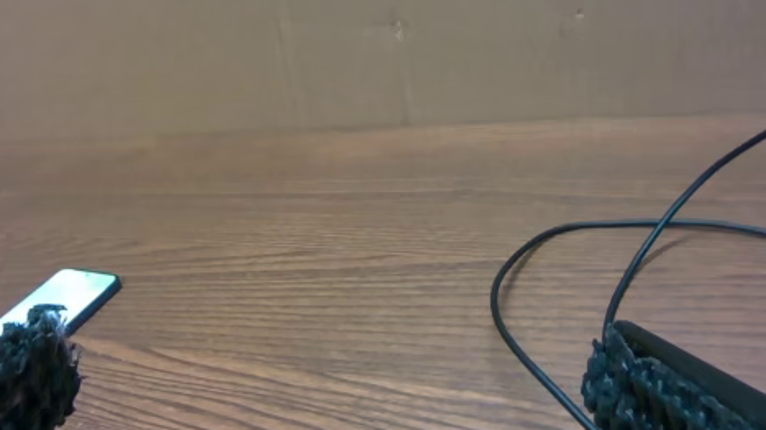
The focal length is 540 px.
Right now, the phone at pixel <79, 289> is 427 mm from the gripper tips.
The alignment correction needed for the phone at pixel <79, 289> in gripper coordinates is 226 mm to the left and 223 mm down.
